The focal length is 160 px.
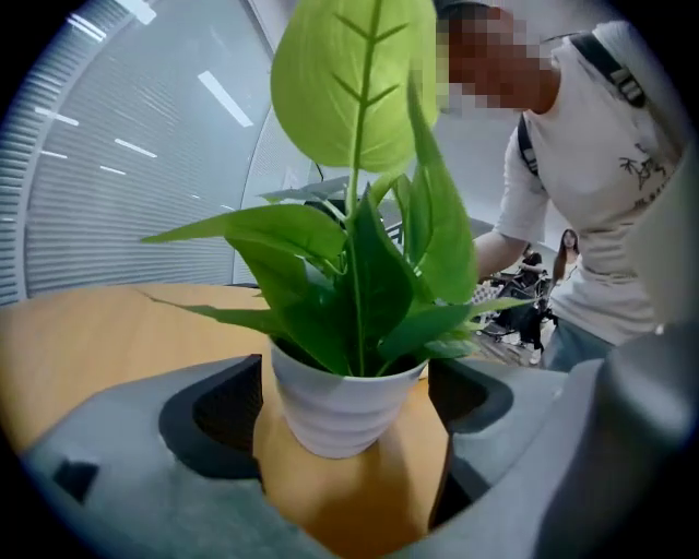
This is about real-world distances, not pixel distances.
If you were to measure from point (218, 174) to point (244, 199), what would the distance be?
271mm

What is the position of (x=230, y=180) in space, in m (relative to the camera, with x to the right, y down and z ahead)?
(-0.731, -0.590, 0.795)

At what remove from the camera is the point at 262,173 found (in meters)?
1.082

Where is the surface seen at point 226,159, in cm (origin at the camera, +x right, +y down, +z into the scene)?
(-72.2, -68.3, 70.5)

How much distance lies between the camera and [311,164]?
221.3 centimetres

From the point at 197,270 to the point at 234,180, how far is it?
0.591 m

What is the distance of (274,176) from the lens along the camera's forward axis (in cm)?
125.9

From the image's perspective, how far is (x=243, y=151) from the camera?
2.630 ft

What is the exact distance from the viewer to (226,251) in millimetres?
906

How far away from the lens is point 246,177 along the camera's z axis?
91.8 cm

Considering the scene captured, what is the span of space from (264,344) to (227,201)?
3.398 feet

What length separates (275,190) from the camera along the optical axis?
1334 mm

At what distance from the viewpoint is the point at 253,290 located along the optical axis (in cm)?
50.9

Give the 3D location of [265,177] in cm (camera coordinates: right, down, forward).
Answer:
(-68.6, -80.9, 113.5)

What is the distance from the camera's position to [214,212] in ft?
2.431
